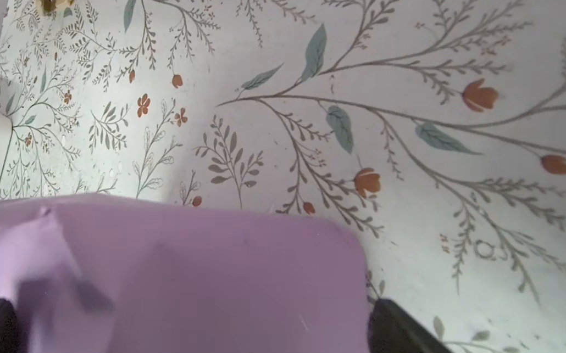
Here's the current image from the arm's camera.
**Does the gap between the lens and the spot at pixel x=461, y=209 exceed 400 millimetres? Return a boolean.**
False

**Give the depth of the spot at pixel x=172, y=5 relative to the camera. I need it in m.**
0.257 metres

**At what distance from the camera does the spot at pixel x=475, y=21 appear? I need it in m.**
0.164 metres

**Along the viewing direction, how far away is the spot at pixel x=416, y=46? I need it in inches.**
6.9 inches

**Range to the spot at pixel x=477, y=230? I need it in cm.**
16.3 centimetres

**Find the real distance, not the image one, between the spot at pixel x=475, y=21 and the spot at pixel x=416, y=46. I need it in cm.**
2.2 centimetres

